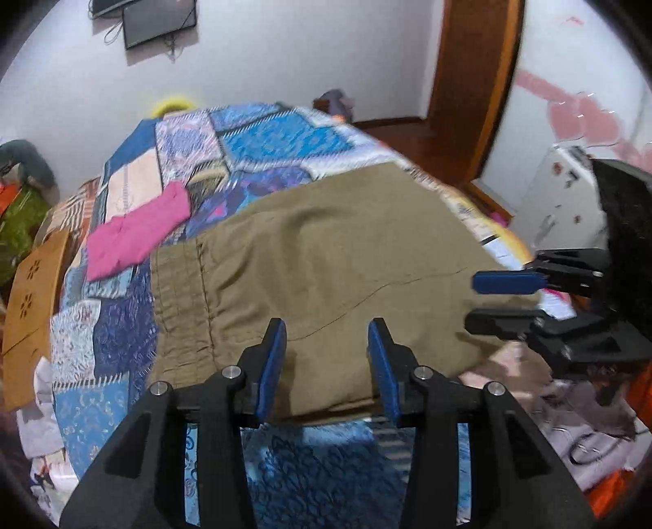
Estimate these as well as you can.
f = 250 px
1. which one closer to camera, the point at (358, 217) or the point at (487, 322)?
the point at (487, 322)
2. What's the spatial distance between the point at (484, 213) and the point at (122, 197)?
approx. 1.589 meters
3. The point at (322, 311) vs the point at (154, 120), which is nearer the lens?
the point at (322, 311)
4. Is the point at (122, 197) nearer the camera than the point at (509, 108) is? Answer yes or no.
yes
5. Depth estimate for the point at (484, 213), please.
approx. 1.206 meters
